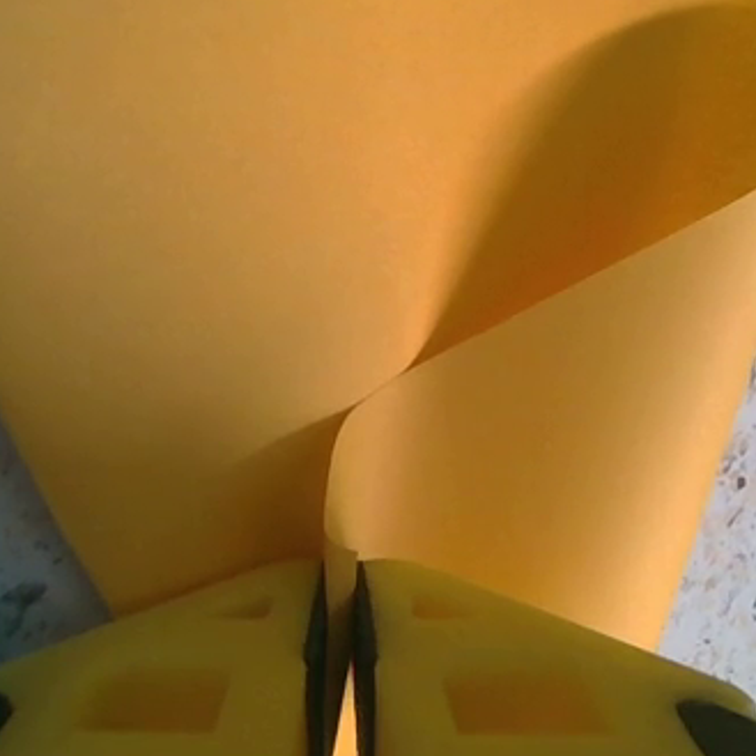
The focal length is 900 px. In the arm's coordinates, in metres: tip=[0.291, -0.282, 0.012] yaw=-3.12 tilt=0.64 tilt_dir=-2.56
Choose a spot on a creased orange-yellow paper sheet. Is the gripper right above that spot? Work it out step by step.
Creased orange-yellow paper sheet: pixel (332, 143)
Where the gripper would land: (335, 598)
Offset right in the image ~ -0.001 m
Offset up in the image ~ 0.047 m
Image right, in the arm's axes = (cos(yaw), sin(yaw)) = (cos(-3.12), sin(-3.12)) = (-1.000, -0.022)
Image up, in the arm's axes = (-sin(yaw), cos(yaw)) = (0.022, -1.000)
Move = offset right * image right + offset up * image up = -0.001 * (-1.000, -0.022) + 0.047 * (0.022, -1.000) = (0.002, -0.047) m
Goal = tip + move = (0.291, -0.282) + (0.002, -0.047) = (0.293, -0.329) m
Length of the move = sqrt(0.002**2 + (-0.047)**2) = 0.047 m
Lined up (within 0.02 m)? 0.047 >= 0.02, so no
